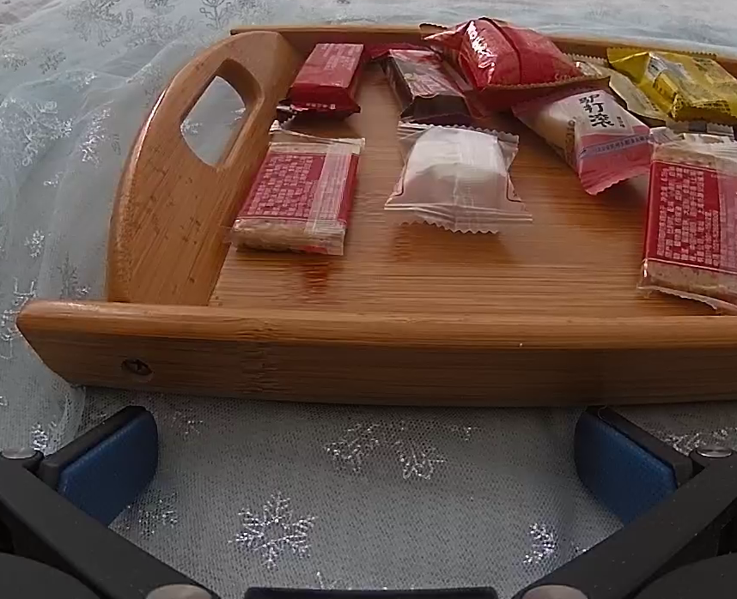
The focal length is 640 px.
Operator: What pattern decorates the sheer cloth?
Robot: Silvery snowflakes
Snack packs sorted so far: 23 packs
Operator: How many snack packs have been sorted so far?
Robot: 23 packs
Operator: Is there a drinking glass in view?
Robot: No, there isn't.
Operator: What is the distance between the camera and the yellow pack seen at (x=692, y=87)? Reply in plain English.
Robot: Around 28.6 cm.
Operator: i need the depth for the point at (x=563, y=82)
Reply in plain English.
Robot: Looks like 25.3 cm.
Operator: what is distance of the bamboo tray seen at (x=460, y=338) to the camera
Reply in plain English.
Robot: About 14.2 cm from the camera.
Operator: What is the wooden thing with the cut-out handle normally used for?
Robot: It is used for carrying and serving food or drinks.
Operator: Please verify whether the lens is less than 9 cm from the point at (x=50, y=444). Return a boolean.
Robot: false
